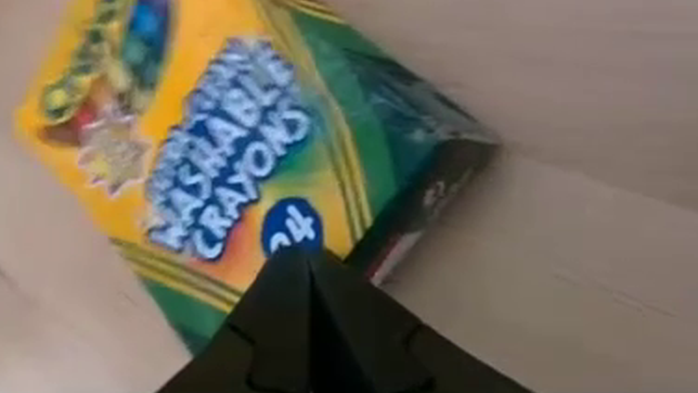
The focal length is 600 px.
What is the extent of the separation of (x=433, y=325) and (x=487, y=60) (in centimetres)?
5.3

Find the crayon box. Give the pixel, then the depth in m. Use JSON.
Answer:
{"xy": [238, 139], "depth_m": 0.118}

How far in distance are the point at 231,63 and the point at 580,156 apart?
0.219ft

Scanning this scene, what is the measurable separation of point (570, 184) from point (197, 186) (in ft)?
0.232

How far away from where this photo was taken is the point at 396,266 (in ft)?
0.419

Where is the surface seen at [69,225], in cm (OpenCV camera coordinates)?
(-8.8, 0.9, 18.0)

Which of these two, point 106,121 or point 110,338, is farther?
point 110,338

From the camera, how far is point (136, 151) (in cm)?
13.0

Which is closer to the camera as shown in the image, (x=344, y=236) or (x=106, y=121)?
(x=344, y=236)

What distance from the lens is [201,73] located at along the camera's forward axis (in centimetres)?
12.2

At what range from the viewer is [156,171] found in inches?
5.02

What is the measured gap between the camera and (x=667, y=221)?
10.8 cm

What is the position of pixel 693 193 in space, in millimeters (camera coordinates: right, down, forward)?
(54, -1, 106)

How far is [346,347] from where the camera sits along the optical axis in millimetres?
75

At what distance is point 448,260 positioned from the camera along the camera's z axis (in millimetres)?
125

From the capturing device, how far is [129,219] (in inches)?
5.18

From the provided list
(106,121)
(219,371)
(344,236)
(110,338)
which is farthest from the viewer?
(110,338)

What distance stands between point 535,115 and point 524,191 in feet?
0.046
